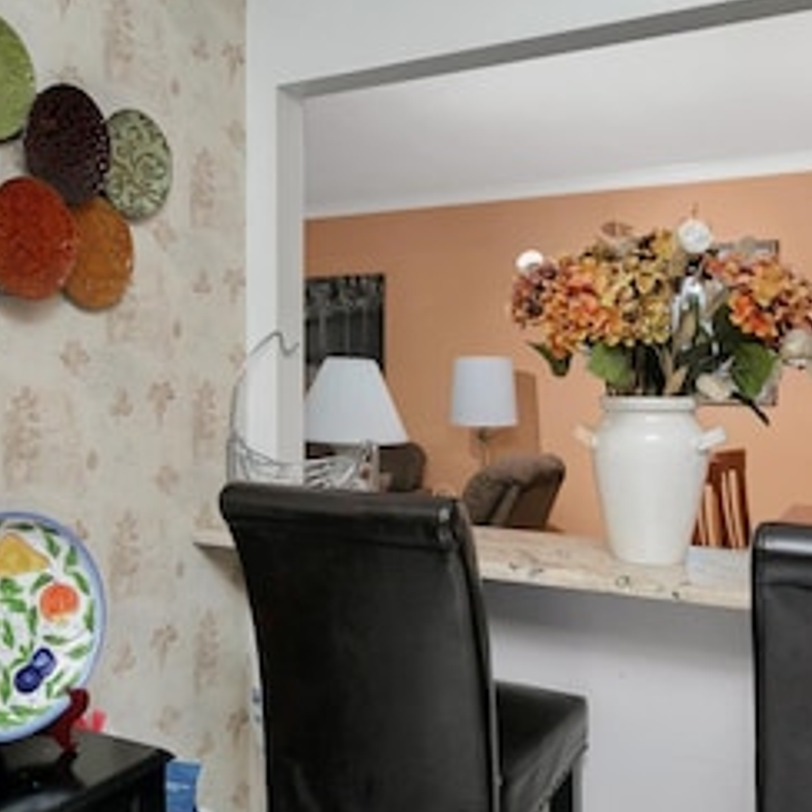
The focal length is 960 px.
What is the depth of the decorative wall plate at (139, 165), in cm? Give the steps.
Opposite edges: (140, 109), (136, 222)
Real size ≈ 23.2 cm
Size in the image = √((140 - 136)² + (222 - 109)²) = 113 px
Distance from the camera = focal length · real size / size in the image = 960 · 23.2 / 113 = 197.1 cm
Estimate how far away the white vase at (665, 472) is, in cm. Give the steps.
Opposite edges: (657, 397), (657, 568)
Real size ≈ 29.6 cm
Size in the image = 568 - 397 = 171 px
Distance from the camera = focal length · real size / size in the image = 960 · 29.6 / 171 = 166.2 cm
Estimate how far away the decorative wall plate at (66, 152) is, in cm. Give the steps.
Opposite edges: (70, 83), (70, 206)
Real size ≈ 22.9 cm
Size in the image = 206 - 83 = 123 px
Distance from the camera = focal length · real size / size in the image = 960 · 22.9 / 123 = 178.7 cm
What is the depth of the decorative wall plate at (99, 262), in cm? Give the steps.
Opposite edges: (108, 202), (93, 312)
Real size ≈ 21.7 cm
Size in the image = √((108 - 93)² + (312 - 202)²) = 111 px
Distance from the camera = focal length · real size / size in the image = 960 · 21.7 / 111 = 187.7 cm
